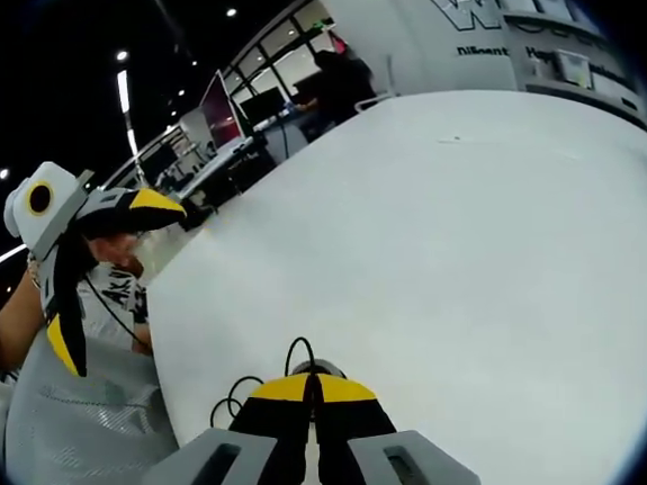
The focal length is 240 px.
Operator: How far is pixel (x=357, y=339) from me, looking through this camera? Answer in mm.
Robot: 170
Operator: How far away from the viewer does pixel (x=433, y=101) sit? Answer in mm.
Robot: 572
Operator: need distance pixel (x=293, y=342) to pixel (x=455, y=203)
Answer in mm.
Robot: 219
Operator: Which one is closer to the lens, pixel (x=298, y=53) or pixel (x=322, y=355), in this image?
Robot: pixel (x=322, y=355)
